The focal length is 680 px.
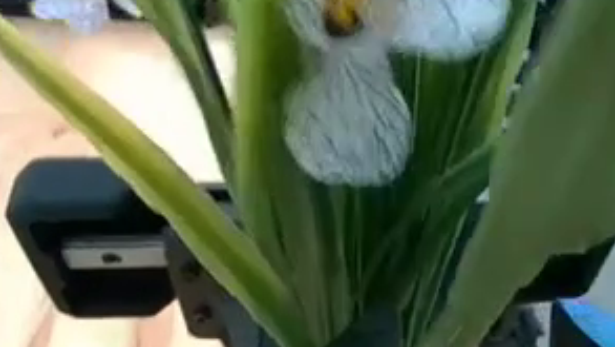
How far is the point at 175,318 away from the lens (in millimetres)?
386

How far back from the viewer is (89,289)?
223mm

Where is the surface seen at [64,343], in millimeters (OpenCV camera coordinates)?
(-125, 89, 369)

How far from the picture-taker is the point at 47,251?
21.3cm

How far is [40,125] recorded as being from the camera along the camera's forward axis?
1.841 ft

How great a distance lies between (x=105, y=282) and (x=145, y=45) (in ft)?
1.691

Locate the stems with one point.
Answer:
(343,234)

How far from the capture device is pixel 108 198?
0.675ft

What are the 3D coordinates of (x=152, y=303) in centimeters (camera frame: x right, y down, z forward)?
(-4.9, 4.2, 22.5)

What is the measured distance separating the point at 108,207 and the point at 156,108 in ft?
1.314

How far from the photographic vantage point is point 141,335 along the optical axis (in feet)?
1.230

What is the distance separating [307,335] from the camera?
0.120 m

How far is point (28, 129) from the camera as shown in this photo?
55.4cm
